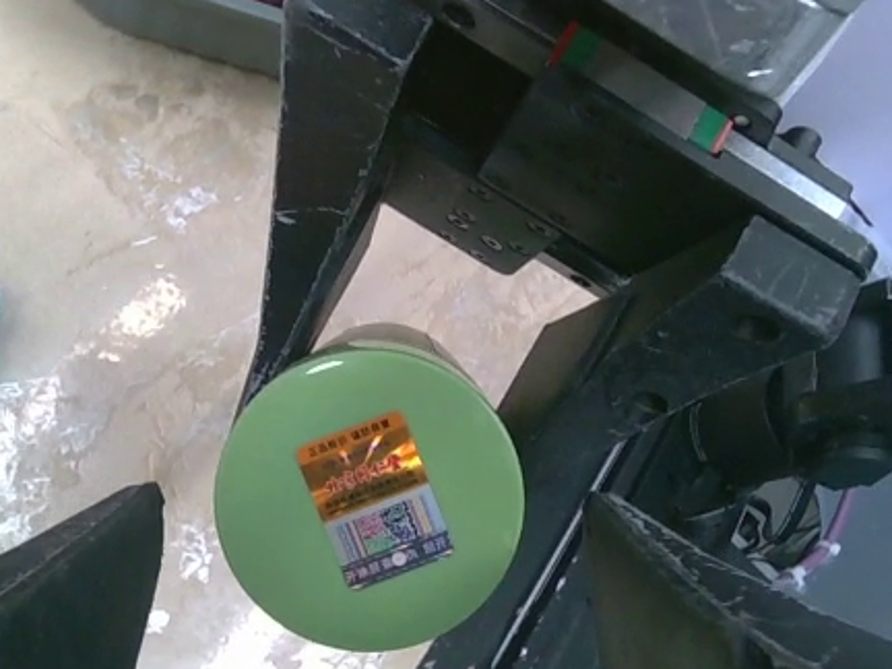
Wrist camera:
### What's farther from the viewpoint: the green lid at (374, 560) or the grey fruit tray? Tell me briefly.
The grey fruit tray is more distant.

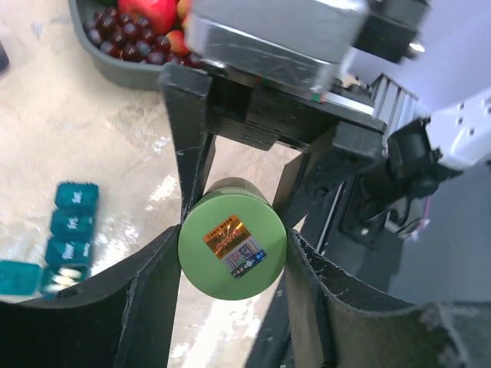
### What's farther from the viewpoint: the green lid at (232, 237) or the grey fruit tray? Tell me briefly.
The grey fruit tray is more distant.

